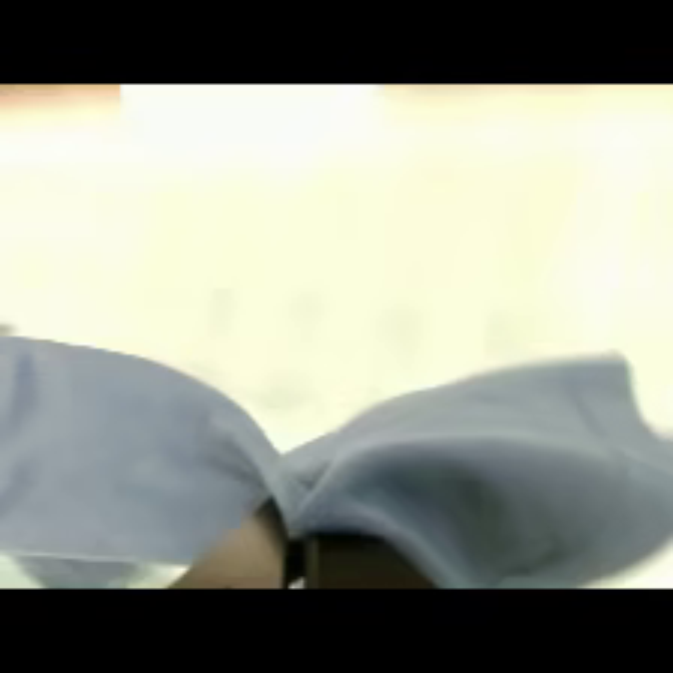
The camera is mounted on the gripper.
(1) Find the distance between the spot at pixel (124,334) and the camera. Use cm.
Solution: about 59.6 centimetres
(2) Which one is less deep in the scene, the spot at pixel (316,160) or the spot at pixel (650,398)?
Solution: the spot at pixel (650,398)
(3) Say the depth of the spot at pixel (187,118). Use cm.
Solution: about 59.4 centimetres
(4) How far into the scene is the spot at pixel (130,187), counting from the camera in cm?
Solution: about 61.9 centimetres
